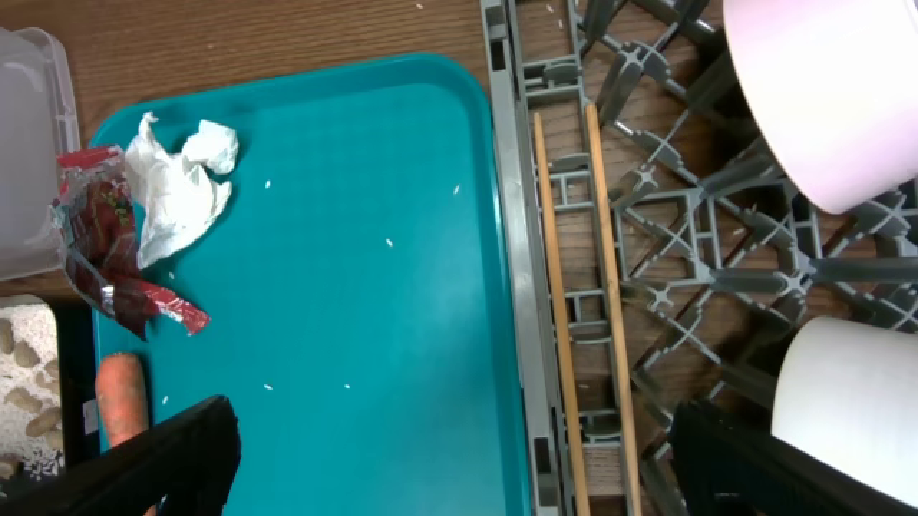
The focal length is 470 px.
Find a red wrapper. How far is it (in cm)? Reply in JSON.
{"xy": [108, 244], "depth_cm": 30.2}
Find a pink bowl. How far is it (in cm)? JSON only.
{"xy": [818, 101], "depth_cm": 16.8}
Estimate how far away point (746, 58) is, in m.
0.176
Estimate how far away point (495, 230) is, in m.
0.291
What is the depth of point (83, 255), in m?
0.277
